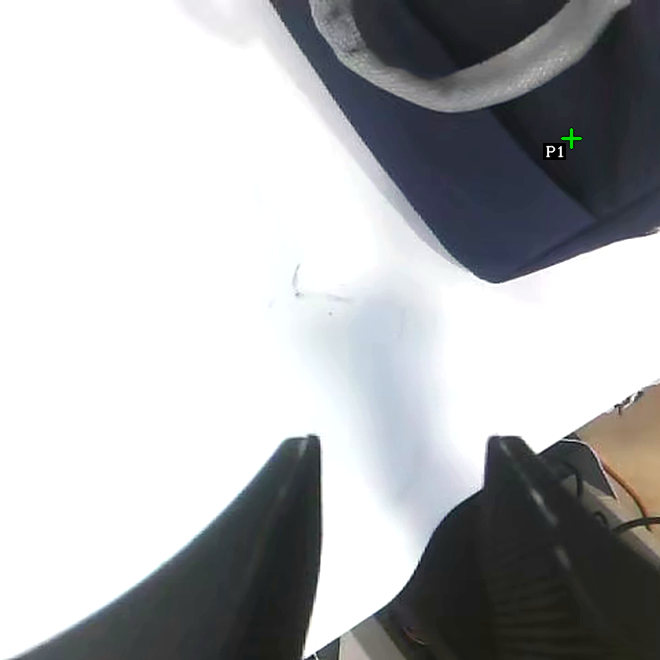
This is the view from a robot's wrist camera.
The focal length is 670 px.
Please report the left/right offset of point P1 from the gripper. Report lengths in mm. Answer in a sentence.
That's 62 mm right.

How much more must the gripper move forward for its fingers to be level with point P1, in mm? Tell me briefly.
155 mm.

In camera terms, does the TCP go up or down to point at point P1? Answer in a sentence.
Go up to aim at point P1.

